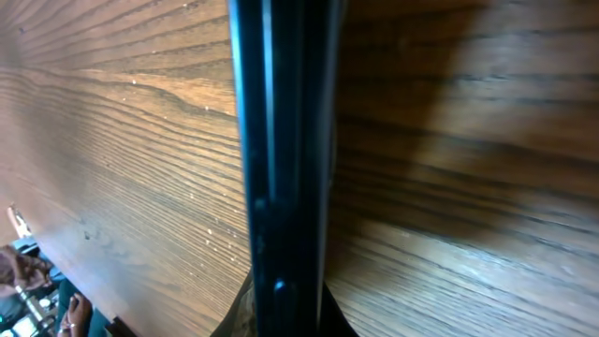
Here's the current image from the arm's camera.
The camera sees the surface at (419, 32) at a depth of 70 mm.
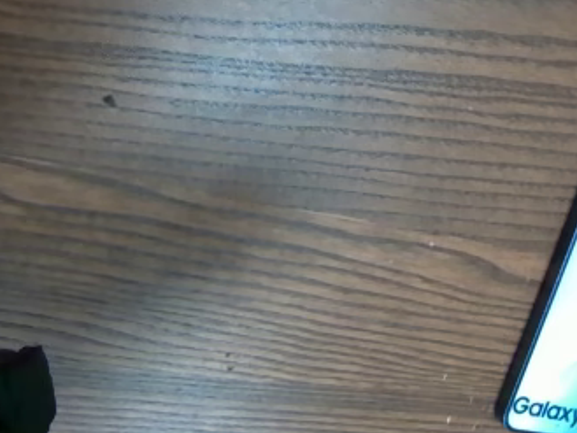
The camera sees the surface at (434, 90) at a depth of 220 mm.
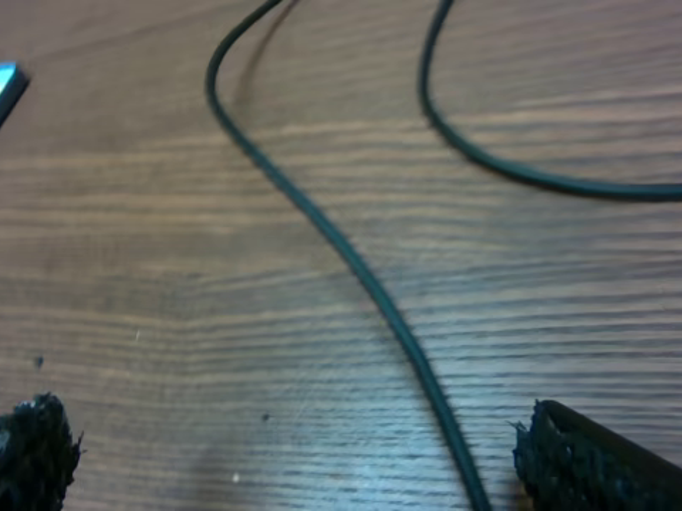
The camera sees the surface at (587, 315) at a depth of 142 mm.
